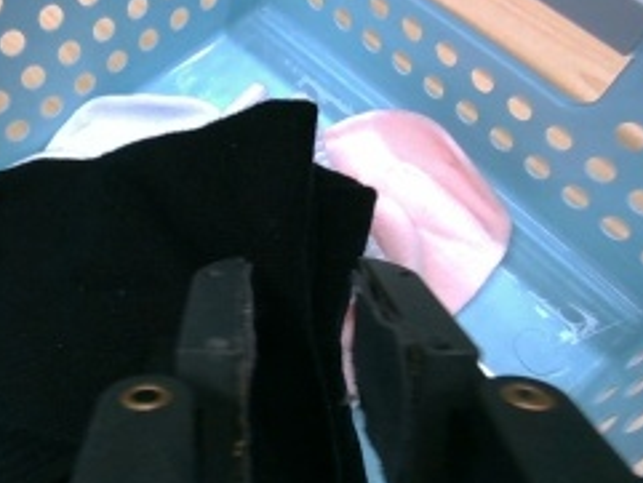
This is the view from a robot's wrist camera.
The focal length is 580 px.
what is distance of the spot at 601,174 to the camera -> About 0.183 m.
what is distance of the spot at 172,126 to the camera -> About 0.212 m.
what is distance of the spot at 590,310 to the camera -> About 0.201 m.
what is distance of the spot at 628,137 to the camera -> About 0.170 m.
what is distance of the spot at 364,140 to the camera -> About 0.209 m.
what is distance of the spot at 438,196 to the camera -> About 0.201 m.
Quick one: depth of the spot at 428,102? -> Approximately 0.218 m.
